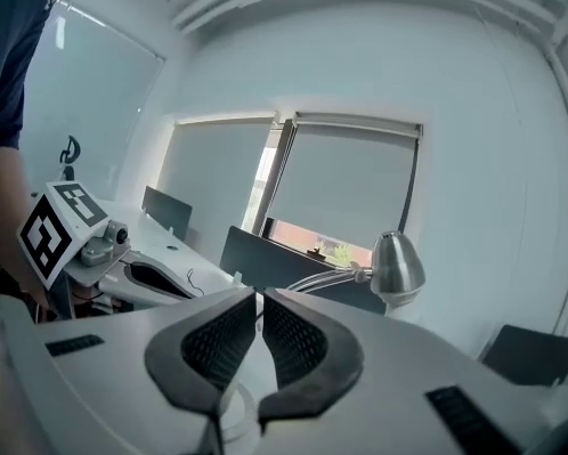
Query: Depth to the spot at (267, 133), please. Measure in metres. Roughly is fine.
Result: 1.01 m.
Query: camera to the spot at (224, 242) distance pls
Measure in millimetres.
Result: 1128 mm.
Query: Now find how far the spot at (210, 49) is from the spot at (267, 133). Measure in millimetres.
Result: 1398 mm.
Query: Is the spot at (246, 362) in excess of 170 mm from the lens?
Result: Yes.
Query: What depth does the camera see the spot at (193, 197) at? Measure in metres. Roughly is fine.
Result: 1.26 m.
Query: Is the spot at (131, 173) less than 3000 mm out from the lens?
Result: Yes.
